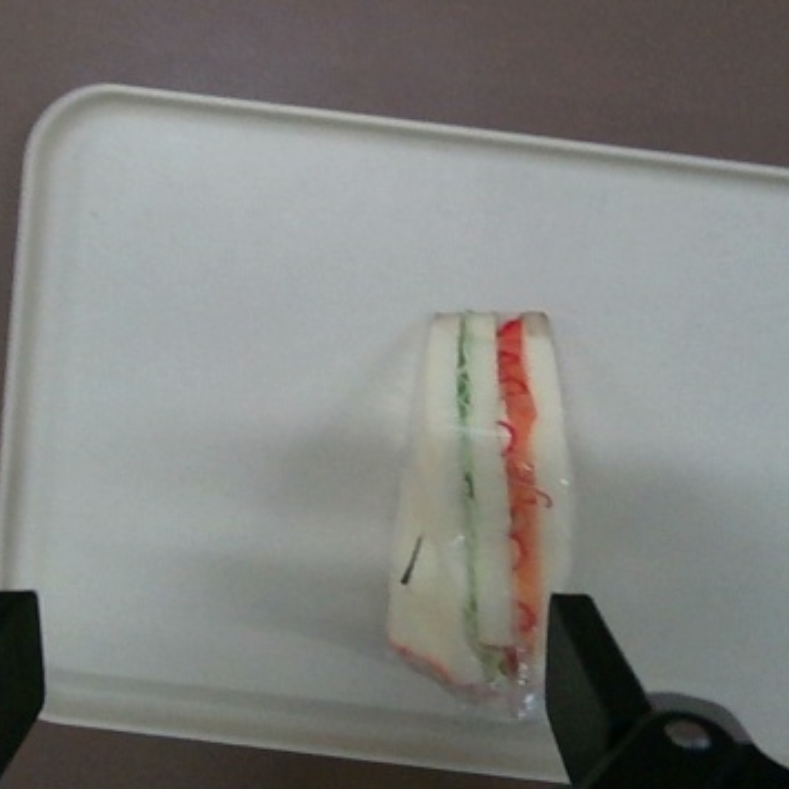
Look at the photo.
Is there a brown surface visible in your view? Yes, there is.
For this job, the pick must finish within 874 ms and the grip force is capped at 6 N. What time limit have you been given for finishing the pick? The pick must finish within 874 ms.
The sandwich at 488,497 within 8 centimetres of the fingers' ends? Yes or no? no
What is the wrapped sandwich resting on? A white tray.
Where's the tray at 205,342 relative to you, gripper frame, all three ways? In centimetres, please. left 5.3 centimetres, up 1.5 centimetres, forward 19.7 centimetres
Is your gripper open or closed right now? It's open.
